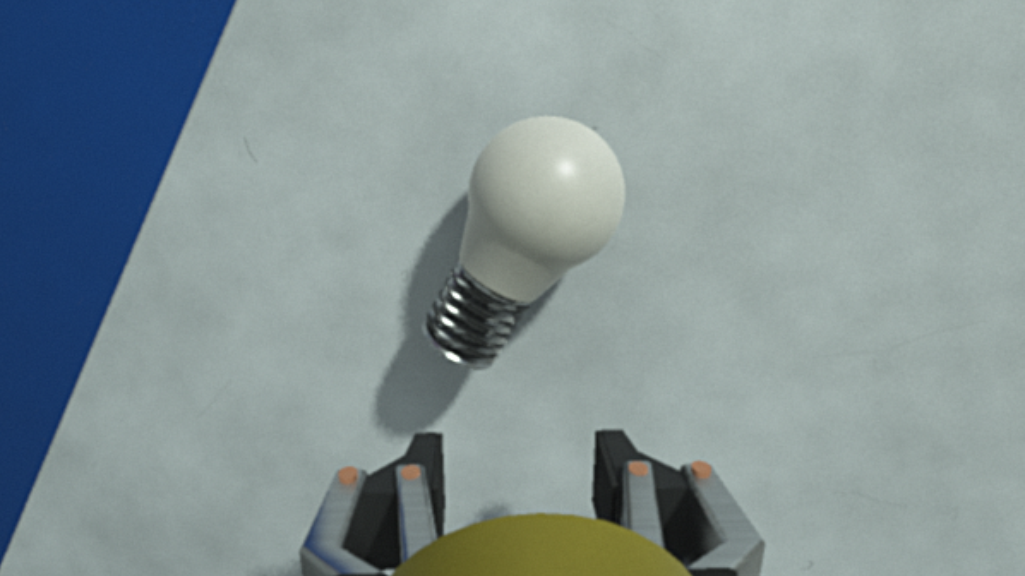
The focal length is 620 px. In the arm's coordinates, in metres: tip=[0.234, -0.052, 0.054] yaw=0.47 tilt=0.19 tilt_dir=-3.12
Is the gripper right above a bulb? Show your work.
Bulb: pixel (523, 232)
Going straight down, the gripper lands at: (532, 390)
Error right in the image: about 0.001 m
Error up in the image: about 0.067 m
Image right, in the arm's axes = (cos(yaw), sin(yaw)) = (cos(0.47), sin(0.47)) = (0.892, 0.453)
Image up, in the arm's axes = (-sin(yaw), cos(yaw)) = (-0.453, 0.892)
Move = error right * image right + error up * image up = 0.001 * (0.892, 0.453) + 0.067 * (-0.453, 0.892) = (-0.029, 0.060) m
Target = tip + move = (0.234, -0.052) + (-0.029, 0.060) = (0.205, 0.008) m
Distance to move = sqrt((-0.029)^2 + 0.060^2) = 0.067 m
Lined up (within 0.02 m)? 0.067 >= 0.02, so no
